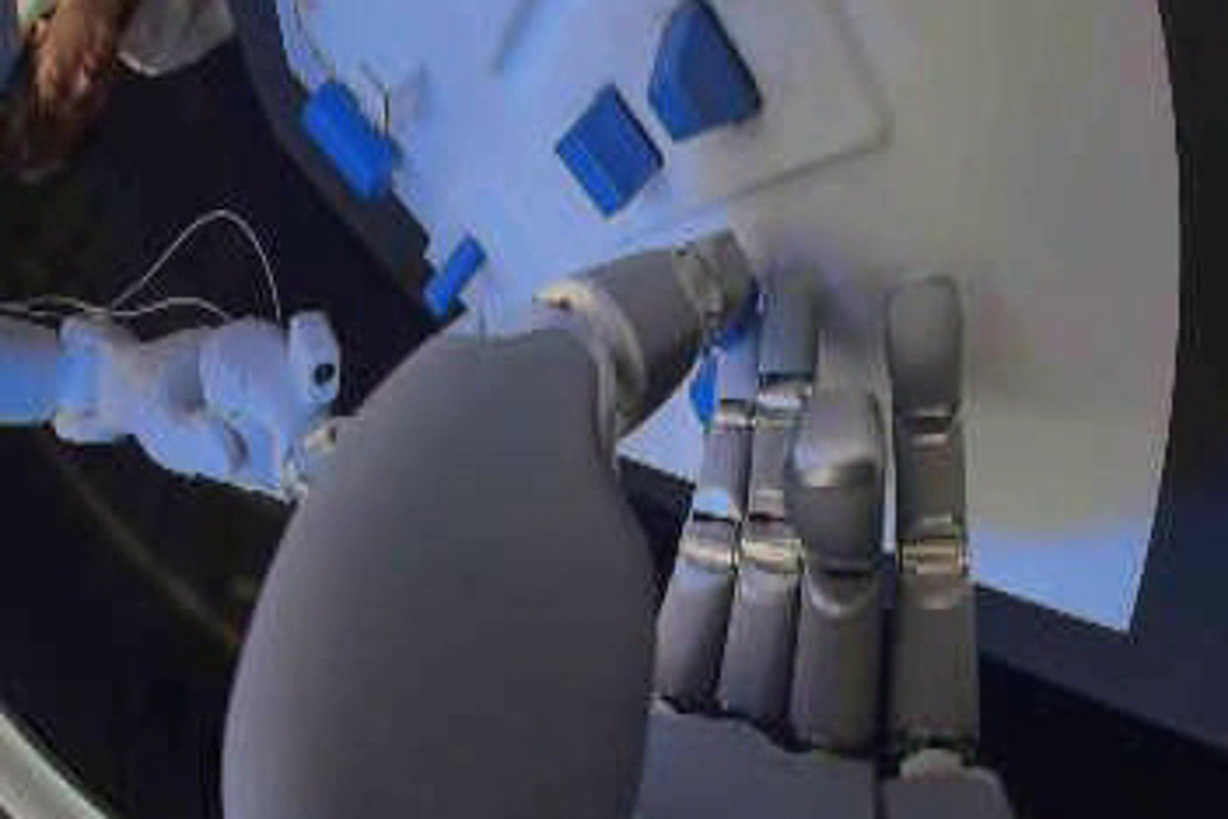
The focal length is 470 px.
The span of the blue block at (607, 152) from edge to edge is 2.0 cm.
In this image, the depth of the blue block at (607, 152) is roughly 10.5 cm.
